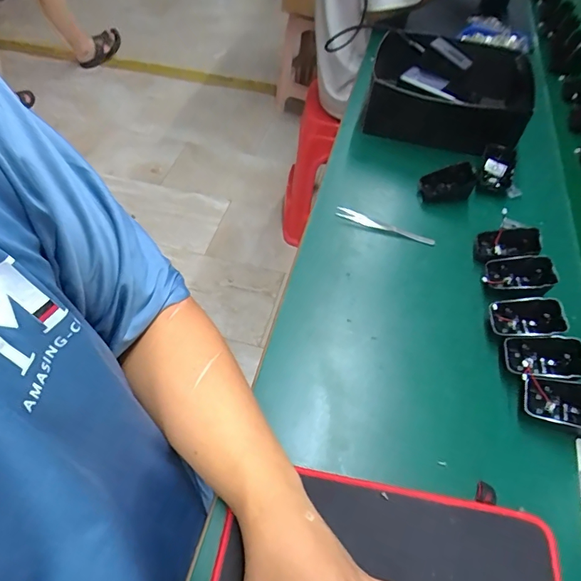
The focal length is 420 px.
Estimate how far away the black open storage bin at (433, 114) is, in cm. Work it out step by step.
Opposite edges: (370, 78), (534, 108)
Physical size ≈ 27.3 cm
Size in the image = √((534 - 370)² + (108 - 78)²) = 167 px
Distance from the camera = focal length × physical size / size in the image = 420 × 27.3 / 167 = 68.7 cm
